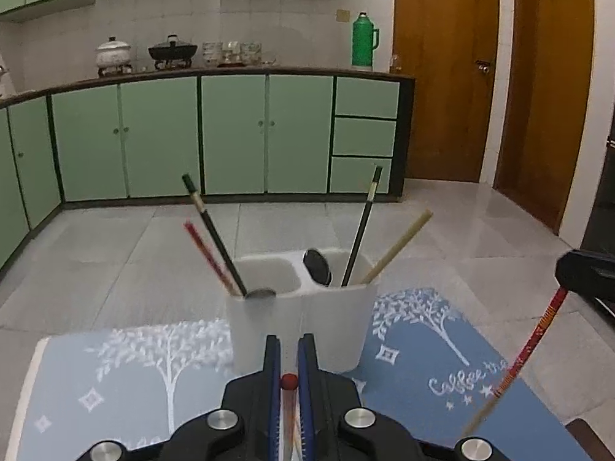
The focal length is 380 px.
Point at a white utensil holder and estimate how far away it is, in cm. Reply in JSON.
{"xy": [337, 313], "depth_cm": 35.8}
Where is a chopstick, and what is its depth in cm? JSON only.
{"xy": [231, 291], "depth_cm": 32.6}
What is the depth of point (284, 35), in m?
2.241
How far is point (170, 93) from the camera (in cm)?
187.1
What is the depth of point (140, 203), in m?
2.183
